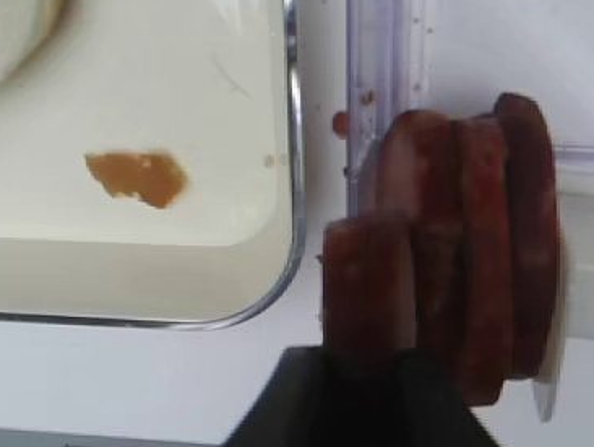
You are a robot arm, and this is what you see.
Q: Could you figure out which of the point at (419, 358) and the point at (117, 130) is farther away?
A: the point at (117, 130)
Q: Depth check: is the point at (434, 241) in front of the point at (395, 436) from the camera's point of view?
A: no
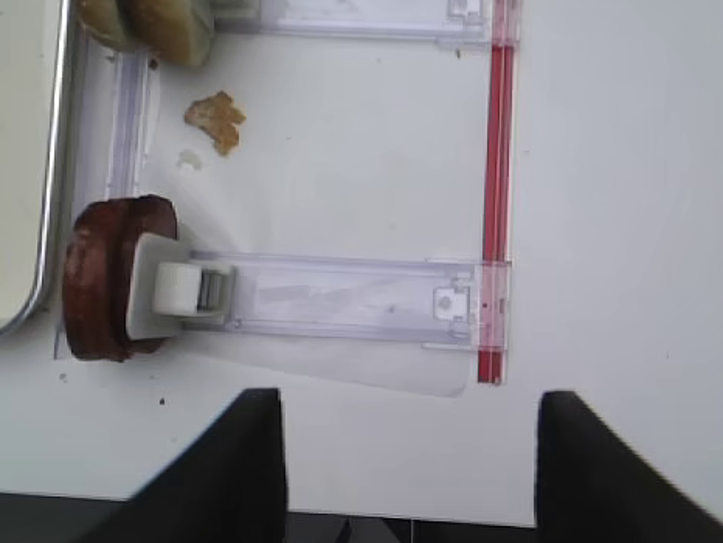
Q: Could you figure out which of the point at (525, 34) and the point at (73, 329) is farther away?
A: the point at (525, 34)
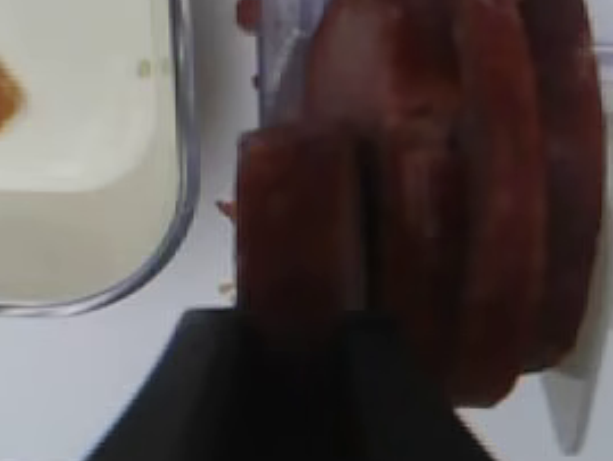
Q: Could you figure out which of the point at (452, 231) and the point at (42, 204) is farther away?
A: the point at (42, 204)
